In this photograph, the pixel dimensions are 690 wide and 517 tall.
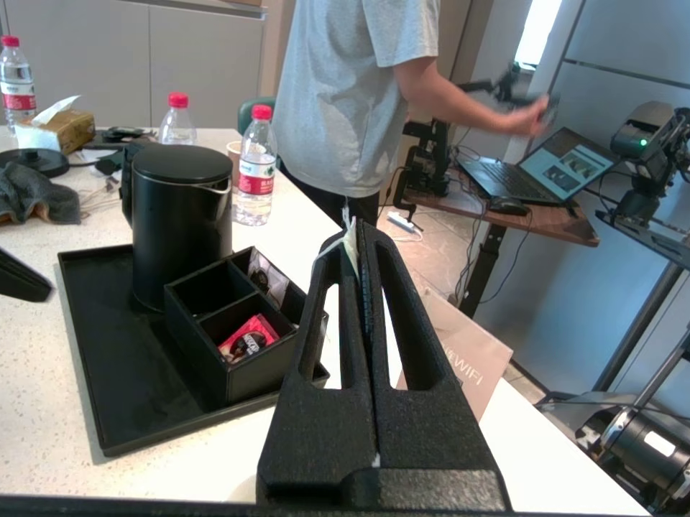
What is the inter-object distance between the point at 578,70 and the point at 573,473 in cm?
146.1

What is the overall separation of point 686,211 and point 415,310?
152.7 cm

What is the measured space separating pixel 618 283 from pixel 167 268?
1.38 metres

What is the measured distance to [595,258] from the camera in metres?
1.51

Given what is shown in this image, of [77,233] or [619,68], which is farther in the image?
[619,68]

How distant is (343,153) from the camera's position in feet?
3.70

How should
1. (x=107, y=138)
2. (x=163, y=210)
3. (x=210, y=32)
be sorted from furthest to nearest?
1. (x=210, y=32)
2. (x=107, y=138)
3. (x=163, y=210)

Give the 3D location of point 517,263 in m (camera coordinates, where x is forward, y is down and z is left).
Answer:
(1.758, 0.020, -0.635)

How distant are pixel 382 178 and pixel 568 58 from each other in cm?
88.2

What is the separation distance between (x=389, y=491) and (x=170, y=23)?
2.31m

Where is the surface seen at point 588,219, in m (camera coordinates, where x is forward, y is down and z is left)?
(1.375, -0.113, -0.699)

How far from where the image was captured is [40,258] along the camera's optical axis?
2.123 feet

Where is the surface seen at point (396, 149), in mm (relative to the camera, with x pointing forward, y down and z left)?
(1179, -274, -127)

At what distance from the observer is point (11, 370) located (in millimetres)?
471

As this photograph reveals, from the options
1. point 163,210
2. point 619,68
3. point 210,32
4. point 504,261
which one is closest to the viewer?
point 163,210

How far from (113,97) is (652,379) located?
2194 millimetres

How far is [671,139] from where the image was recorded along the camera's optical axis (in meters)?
1.03

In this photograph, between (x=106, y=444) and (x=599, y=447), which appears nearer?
(x=106, y=444)

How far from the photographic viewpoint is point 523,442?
0.51 metres

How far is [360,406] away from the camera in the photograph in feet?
0.25

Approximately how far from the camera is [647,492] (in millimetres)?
1047

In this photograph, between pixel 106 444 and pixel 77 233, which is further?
pixel 77 233

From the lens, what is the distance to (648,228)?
3.853 ft
